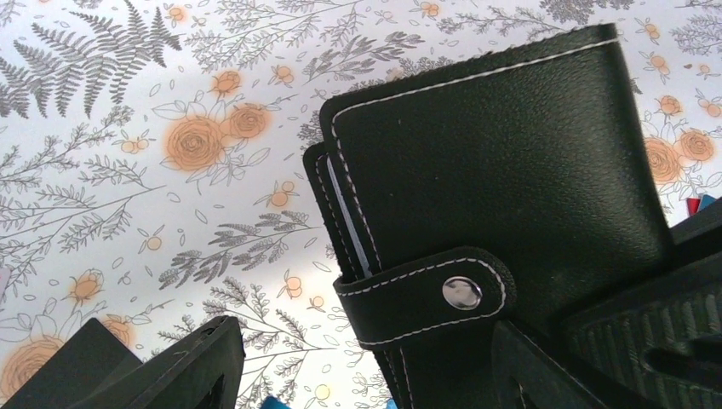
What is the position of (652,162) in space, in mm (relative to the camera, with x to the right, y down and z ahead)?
(234, -33, 294)

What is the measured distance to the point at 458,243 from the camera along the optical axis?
0.088 m

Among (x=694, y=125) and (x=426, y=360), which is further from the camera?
(x=694, y=125)

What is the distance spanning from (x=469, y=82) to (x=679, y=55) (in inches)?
15.02

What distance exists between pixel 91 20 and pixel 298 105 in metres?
0.187

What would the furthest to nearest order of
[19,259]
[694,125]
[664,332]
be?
[694,125] > [19,259] > [664,332]

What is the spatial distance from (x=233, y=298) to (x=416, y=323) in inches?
7.02

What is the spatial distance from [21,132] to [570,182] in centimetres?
35.1

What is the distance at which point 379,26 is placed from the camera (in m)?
0.316

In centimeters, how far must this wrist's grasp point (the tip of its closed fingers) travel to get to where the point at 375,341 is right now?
0.7

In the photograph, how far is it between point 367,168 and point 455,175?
2.0 centimetres

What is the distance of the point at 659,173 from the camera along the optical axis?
29.1 cm

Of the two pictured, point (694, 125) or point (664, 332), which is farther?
point (694, 125)

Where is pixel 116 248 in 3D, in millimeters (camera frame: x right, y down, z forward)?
(-166, 30, 246)

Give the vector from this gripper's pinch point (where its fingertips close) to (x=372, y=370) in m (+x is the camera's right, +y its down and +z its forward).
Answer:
(0.004, 0.072, 0.139)

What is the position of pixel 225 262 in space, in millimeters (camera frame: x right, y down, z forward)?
(-93, 40, 248)

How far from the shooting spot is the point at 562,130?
0.245 feet

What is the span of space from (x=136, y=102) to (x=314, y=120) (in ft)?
0.447

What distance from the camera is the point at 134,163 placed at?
26.5 cm

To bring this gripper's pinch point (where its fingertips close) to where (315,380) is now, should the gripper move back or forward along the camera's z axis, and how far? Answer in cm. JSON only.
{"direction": "forward", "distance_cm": 13.5}

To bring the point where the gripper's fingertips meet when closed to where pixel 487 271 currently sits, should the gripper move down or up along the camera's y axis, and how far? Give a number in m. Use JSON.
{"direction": "up", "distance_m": 0.018}

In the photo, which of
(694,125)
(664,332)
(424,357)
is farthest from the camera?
(694,125)

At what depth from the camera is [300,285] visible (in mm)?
247

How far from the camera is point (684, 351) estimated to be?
0.262 feet

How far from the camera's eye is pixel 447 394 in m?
0.104

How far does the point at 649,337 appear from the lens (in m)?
0.077
